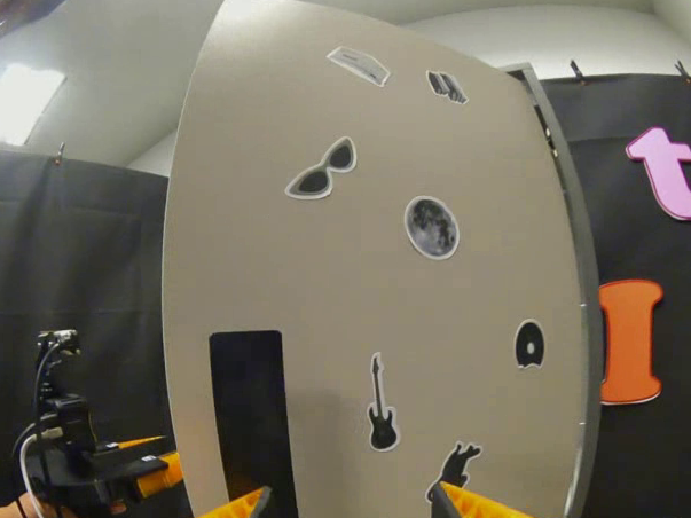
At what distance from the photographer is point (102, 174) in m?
0.974

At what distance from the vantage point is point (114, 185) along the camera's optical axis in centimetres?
96.5

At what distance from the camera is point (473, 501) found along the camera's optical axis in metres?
0.101

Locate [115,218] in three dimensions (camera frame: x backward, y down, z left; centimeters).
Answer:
(-94.8, -17.0, 68.3)

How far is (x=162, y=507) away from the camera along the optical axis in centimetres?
86.2

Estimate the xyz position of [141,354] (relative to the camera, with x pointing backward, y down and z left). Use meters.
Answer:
(-0.902, 0.285, 0.587)

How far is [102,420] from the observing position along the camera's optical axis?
2.855 ft

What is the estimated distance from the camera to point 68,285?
36.31 inches

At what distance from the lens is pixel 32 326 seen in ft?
2.867

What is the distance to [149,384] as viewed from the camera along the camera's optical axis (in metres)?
0.894

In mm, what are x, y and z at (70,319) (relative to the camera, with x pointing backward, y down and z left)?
(-906, 166, 863)

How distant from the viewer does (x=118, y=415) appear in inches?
34.87

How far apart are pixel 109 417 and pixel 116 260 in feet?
1.829
